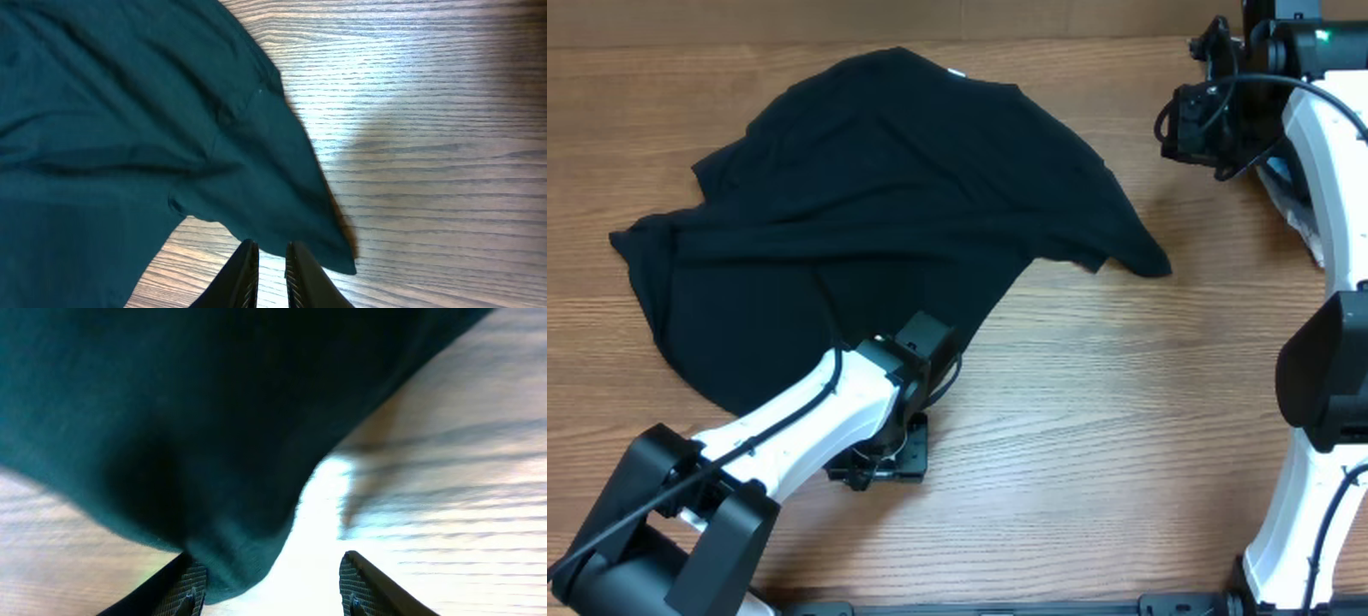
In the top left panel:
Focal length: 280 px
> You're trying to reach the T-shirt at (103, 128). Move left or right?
left
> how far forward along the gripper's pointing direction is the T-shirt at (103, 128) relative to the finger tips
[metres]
about 0.204 metres
